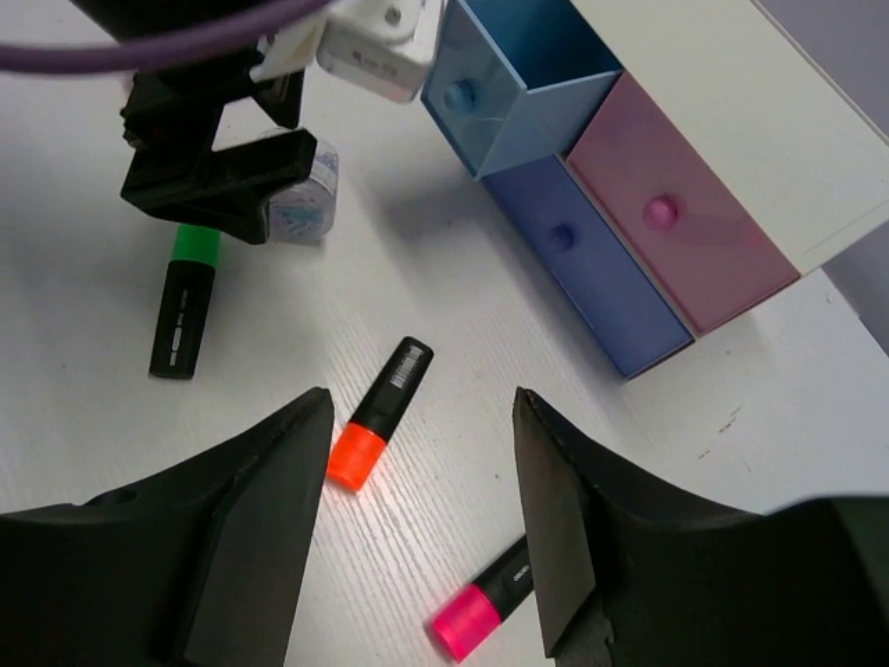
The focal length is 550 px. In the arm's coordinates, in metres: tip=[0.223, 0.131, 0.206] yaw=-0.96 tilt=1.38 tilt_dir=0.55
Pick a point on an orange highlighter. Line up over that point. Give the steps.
Orange highlighter: pixel (359, 448)
Going straight down, the gripper lands at: (334, 519)
Error right in the image ≈ 0.008 m
Error up in the image ≈ 0.038 m
Image right, in the arm's axes = (cos(yaw), sin(yaw)) = (cos(-0.96), sin(-0.96)) = (0.574, -0.819)
Image up, in the arm's axes = (-sin(yaw), cos(yaw)) = (0.819, 0.574)
Move = error right × image right + error up × image up = 0.008 × (0.574, -0.819) + 0.038 × (0.819, 0.574) = (0.036, 0.015) m
New position = tip + move = (0.223, 0.131) + (0.036, 0.015) = (0.259, 0.146) m
Distance to move = √(0.036² + 0.015²) = 0.039 m
Lined up before moving (within 0.02 m)? 0.039 ≥ 0.02, so no
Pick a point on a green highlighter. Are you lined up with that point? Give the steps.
Green highlighter: pixel (189, 270)
Going straight down, the gripper lands at: (334, 519)
Error right in the image ≈ -0.106 m
Error up in the image ≈ 0.139 m
Image right, in the arm's axes = (cos(yaw), sin(yaw)) = (cos(-0.96), sin(-0.96)) = (0.574, -0.819)
Image up, in the arm's axes = (-sin(yaw), cos(yaw)) = (0.819, 0.574)
Move = error right × image right + error up × image up = -0.106 × (0.574, -0.819) + 0.139 × (0.819, 0.574) = (0.053, 0.167) m
New position = tip + move = (0.223, 0.131) + (0.053, 0.167) = (0.276, 0.298) m
Distance to move = √(0.053² + 0.167²) = 0.175 m
Lined up (within 0.02 m)? 0.175 ≥ 0.02, so no
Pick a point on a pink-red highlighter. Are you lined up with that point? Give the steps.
Pink-red highlighter: pixel (495, 594)
Going straight down, the gripper lands at: (334, 519)
Error right in the image ≈ 0.092 m
Error up in the image ≈ -0.038 m
Image right, in the arm's axes = (cos(yaw), sin(yaw)) = (cos(-0.96), sin(-0.96)) = (0.574, -0.819)
Image up, in the arm's axes = (-sin(yaw), cos(yaw)) = (0.819, 0.574)
Move = error right × image right + error up × image up = 0.092 × (0.574, -0.819) + (-0.038) × (0.819, 0.574) = (0.022, -0.097) m
New position = tip + move = (0.223, 0.131) + (0.022, -0.097) = (0.245, 0.034) m
Distance to move = √(0.022² + (-0.097)²) = 0.099 m
Lined up (within 0.02 m)? 0.099 ≥ 0.02, so no
